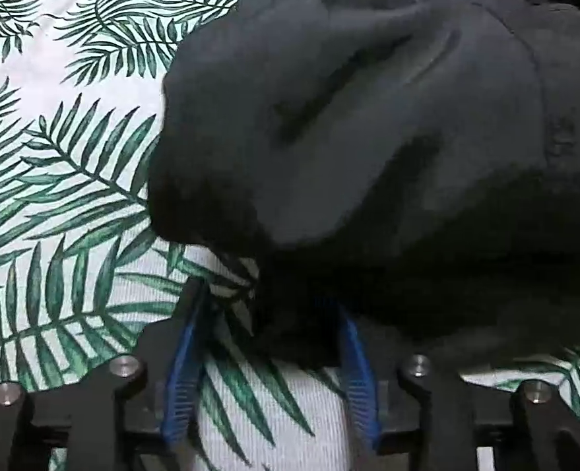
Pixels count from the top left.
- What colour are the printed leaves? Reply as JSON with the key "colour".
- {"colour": "green"}
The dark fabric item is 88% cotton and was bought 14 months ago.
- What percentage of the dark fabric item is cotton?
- The dark fabric item is 88% cotton.
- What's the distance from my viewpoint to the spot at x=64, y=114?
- 18.0 cm
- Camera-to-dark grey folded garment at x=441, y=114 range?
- 8.2 cm
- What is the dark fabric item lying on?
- It is lying on a white cloth with a leaf pattern.
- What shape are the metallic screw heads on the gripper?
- Round
